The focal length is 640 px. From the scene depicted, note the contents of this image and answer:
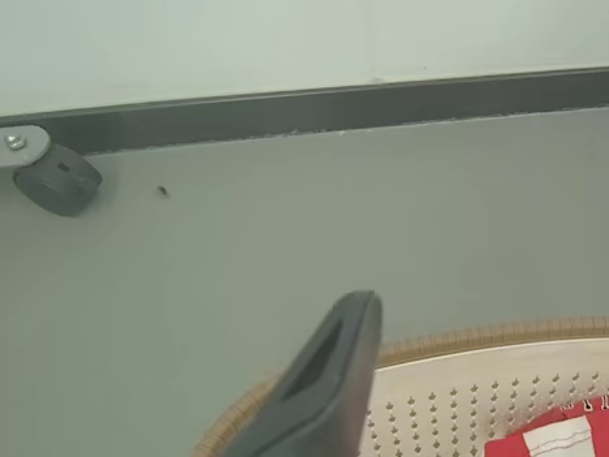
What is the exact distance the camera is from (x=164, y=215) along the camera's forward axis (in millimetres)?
630

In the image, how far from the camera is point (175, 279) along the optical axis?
585 mm

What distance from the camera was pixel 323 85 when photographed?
2.090 ft

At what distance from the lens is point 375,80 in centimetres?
63.1

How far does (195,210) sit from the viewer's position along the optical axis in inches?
24.76

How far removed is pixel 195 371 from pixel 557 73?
1.439ft

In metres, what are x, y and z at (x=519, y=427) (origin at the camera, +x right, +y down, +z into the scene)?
(0.144, 0.137, 0.409)

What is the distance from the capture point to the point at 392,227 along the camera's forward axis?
586mm

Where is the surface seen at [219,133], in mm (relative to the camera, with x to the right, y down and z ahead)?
(-77, -90, 673)

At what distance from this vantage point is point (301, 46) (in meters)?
0.605

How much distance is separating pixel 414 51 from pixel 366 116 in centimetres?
8.4

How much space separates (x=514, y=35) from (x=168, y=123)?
13.21 inches

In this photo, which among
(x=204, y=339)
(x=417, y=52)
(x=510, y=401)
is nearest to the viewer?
(x=510, y=401)

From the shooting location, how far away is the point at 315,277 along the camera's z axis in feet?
1.849

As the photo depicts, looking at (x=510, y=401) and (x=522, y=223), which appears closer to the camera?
(x=510, y=401)

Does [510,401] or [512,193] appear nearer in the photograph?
[510,401]

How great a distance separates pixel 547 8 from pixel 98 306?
18.39 inches

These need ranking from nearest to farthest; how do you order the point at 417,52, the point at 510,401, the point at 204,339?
the point at 510,401 → the point at 204,339 → the point at 417,52

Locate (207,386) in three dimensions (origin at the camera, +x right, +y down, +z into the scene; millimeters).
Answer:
(-72, 121, 517)

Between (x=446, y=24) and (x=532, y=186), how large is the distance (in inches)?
6.66

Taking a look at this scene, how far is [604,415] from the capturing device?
35.5cm

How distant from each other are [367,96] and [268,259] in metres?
0.190
